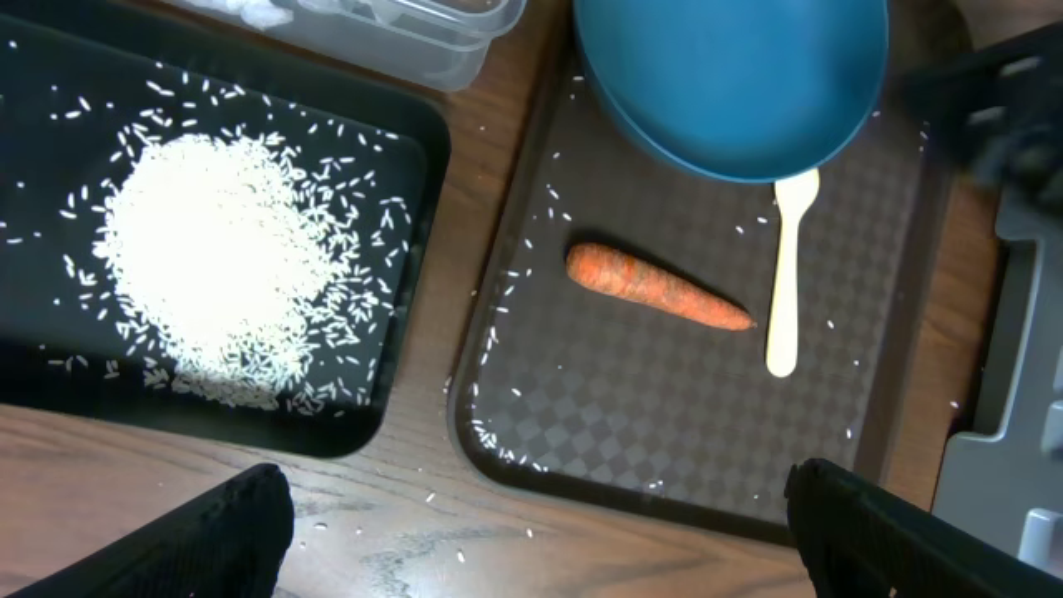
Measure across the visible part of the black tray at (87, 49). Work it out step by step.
True span ≈ 20.2 cm
Edges: (164, 428), (231, 42)
Apparent span = √((231 - 164)² + (428 - 42)²) = 392 px
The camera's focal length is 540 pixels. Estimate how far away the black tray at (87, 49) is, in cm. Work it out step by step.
Depth = focal length × true span / apparent span = 540 × 20.2 / 392 = 27.8 cm
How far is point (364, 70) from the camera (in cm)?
30.5
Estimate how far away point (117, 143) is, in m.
0.28
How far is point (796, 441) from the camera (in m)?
0.36
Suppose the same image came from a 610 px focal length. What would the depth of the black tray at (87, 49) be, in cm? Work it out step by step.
Depth = focal length × true span / apparent span = 610 × 20.2 / 392 = 31.4 cm
